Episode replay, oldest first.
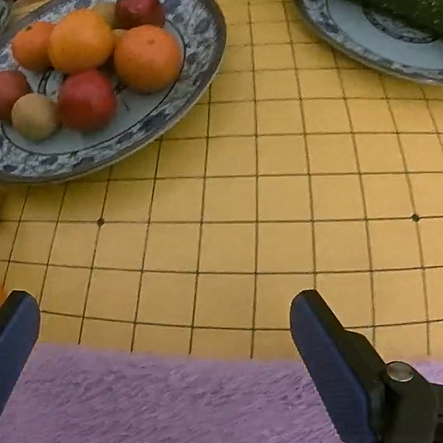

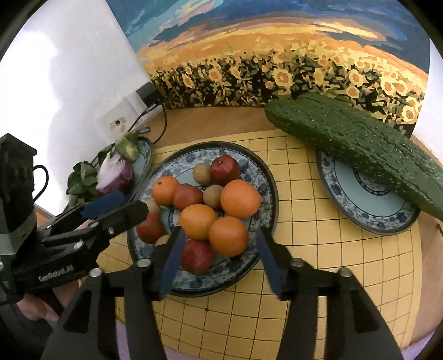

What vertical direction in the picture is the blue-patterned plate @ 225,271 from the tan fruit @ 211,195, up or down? Down
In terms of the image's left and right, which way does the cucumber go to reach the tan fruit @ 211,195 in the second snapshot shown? Left
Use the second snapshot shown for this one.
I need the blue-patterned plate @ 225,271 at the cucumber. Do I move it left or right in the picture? Right
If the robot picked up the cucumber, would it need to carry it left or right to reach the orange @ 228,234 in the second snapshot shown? Left
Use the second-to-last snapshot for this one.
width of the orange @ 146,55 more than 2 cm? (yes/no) Yes
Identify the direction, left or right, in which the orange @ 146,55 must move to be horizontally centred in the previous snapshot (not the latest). Right
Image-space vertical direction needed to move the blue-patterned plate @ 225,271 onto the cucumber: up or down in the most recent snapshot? Up
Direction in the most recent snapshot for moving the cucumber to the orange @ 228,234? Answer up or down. Down
